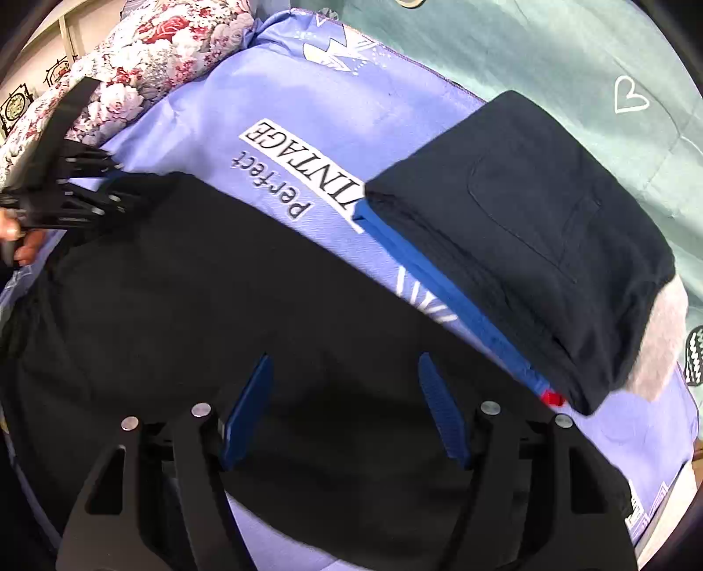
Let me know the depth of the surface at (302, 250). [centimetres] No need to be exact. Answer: around 19 cm
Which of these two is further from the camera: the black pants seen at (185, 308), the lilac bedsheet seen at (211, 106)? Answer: the lilac bedsheet
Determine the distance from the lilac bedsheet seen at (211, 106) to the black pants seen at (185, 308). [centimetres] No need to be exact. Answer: around 26 cm
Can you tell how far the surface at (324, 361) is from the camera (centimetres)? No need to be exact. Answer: around 17 cm
